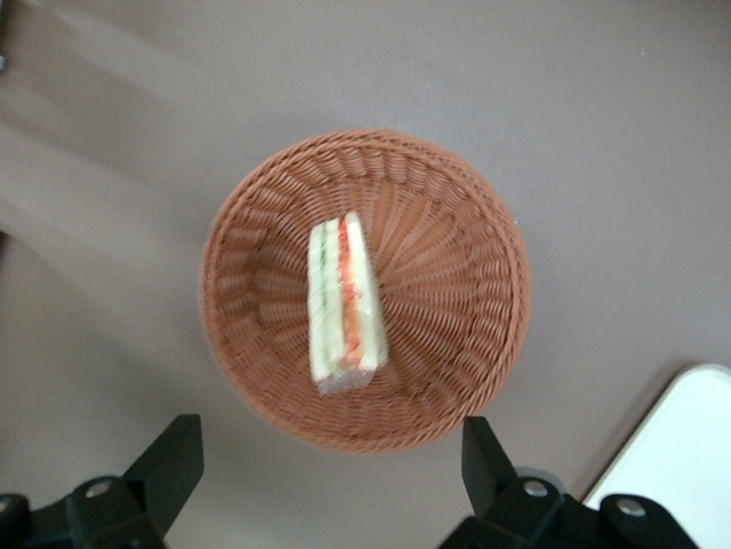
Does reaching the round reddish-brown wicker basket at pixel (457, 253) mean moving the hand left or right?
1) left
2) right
2) right
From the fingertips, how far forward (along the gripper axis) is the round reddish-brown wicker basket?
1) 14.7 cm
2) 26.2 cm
2) 26.2 cm
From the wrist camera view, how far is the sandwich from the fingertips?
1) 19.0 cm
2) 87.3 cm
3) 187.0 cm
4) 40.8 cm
1) 19.0 cm
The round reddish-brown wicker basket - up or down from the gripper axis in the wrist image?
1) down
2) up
2) up
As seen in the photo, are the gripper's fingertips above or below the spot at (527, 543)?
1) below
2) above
2) above
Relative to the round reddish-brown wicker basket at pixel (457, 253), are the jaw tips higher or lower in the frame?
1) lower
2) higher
1) lower
